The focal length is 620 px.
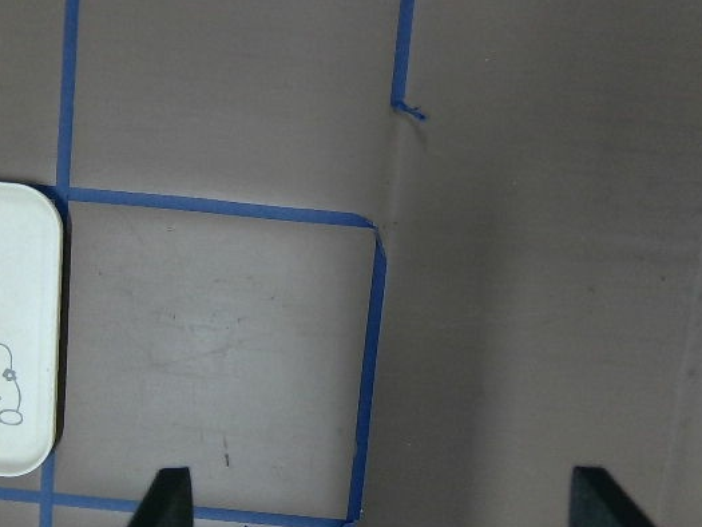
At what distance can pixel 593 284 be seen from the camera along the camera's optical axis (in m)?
0.468

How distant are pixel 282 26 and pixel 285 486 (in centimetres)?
34.7

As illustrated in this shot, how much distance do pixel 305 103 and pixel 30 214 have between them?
0.220 meters

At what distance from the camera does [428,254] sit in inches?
18.27

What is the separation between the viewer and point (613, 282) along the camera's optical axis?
0.468 metres

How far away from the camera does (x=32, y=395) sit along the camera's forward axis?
1.543ft

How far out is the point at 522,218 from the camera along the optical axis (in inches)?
18.18

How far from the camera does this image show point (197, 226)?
45.9 cm

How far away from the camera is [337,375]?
0.474m

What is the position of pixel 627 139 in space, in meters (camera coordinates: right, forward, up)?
(0.202, 0.456, 0.091)

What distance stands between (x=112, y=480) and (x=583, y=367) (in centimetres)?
37.3

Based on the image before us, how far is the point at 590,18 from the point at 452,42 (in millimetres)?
100

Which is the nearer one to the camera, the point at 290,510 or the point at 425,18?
the point at 425,18

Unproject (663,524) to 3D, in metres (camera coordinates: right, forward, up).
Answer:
(0.245, 0.491, -0.205)

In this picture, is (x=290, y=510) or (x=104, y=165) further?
(x=290, y=510)

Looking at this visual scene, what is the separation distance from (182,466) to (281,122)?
27.4 centimetres

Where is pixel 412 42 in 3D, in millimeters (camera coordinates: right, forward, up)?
(44, 446, 160)

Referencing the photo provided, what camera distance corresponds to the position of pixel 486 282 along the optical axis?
46.7cm

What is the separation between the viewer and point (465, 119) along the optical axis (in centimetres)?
45.3

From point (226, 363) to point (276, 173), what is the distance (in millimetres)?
149
